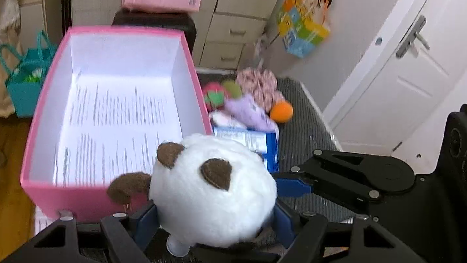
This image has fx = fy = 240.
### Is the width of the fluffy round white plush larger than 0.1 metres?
no

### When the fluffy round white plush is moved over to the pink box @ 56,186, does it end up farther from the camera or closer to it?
farther

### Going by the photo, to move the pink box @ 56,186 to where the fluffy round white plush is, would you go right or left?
right

